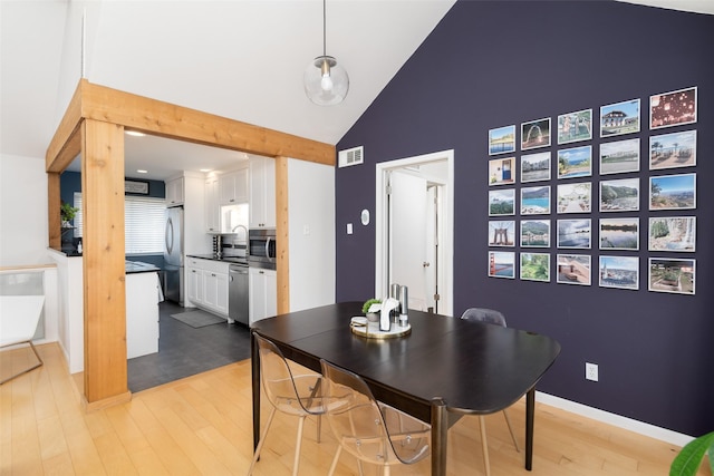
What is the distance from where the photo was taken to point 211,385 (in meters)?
2.91

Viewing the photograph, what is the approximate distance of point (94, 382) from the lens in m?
2.50

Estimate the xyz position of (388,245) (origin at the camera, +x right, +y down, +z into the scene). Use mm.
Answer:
(350, 86, 3793)

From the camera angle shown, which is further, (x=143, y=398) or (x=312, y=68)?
(x=143, y=398)

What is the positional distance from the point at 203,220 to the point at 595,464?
617cm

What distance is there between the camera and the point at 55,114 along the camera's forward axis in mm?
3631

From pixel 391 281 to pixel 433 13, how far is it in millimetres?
2628

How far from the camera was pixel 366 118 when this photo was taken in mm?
3857

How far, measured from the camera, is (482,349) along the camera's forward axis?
1593mm

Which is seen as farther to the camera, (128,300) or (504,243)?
(128,300)

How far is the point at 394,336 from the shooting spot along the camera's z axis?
1.76 metres

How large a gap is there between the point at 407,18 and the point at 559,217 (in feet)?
7.10

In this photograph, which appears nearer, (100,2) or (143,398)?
(100,2)

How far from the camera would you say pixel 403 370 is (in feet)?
4.41

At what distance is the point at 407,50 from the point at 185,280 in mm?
5101

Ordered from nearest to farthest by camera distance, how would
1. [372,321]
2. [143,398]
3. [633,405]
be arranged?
[372,321] < [633,405] < [143,398]

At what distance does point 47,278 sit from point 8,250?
98 cm

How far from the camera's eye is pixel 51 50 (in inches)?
124

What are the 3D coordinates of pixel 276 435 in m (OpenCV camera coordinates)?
(-0.52, 1.27, 2.22)

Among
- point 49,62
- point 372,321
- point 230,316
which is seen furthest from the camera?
point 230,316

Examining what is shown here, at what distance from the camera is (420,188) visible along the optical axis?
166 inches

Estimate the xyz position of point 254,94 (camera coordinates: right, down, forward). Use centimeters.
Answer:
(-93, -131, 313)

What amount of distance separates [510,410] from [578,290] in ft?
3.32
